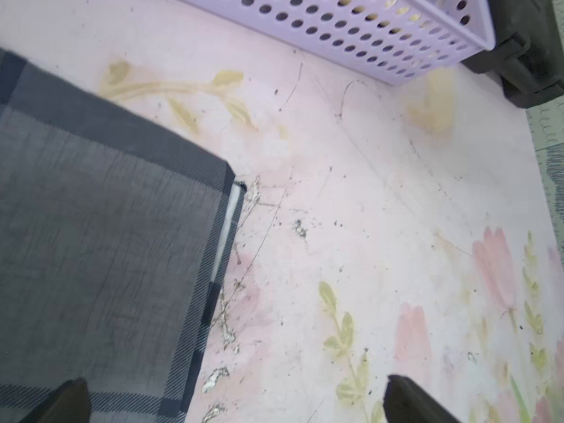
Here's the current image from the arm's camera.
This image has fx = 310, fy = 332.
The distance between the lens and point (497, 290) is 16.2 inches.
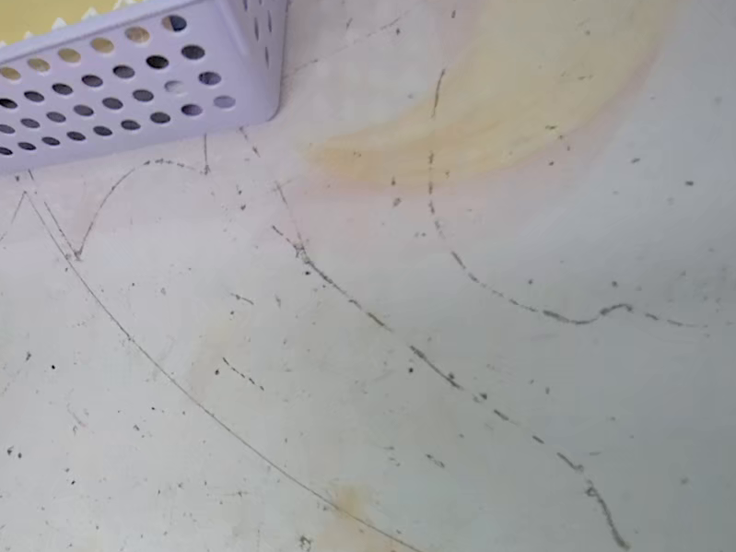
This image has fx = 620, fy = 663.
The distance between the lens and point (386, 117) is 10.6 inches.
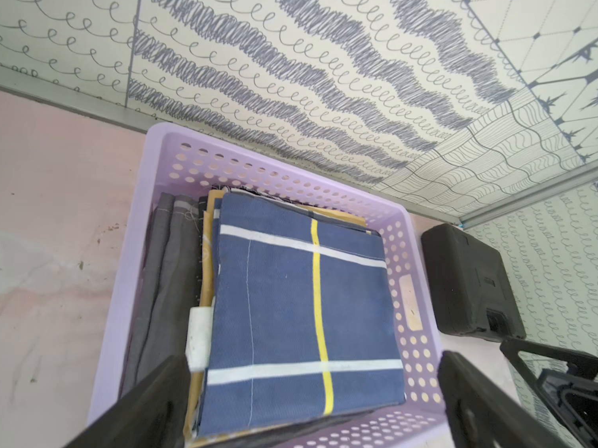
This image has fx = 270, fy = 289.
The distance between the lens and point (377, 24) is 9.6 inches.
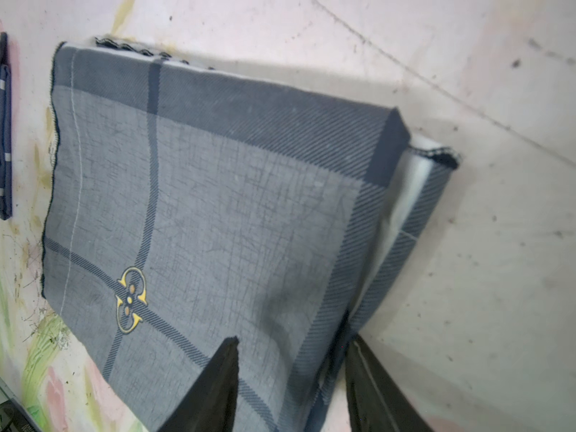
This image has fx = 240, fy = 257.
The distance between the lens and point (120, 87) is 5.8 inches.
